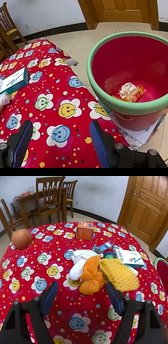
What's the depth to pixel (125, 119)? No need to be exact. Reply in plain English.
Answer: About 31 cm from the camera.
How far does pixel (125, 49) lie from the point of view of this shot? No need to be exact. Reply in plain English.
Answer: 36 cm or so.
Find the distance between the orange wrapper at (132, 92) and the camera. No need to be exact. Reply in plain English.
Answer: Depth: 43 cm.
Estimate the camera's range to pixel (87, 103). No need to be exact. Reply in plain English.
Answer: Close to 18 cm.
